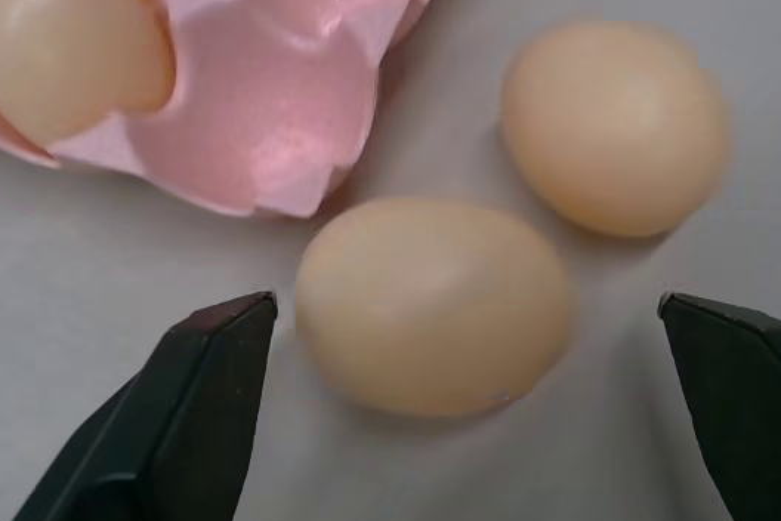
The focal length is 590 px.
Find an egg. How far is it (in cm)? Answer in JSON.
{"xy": [435, 304], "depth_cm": 8.5}
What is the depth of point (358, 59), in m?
0.119
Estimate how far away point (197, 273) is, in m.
0.121
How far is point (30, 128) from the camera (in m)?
0.112
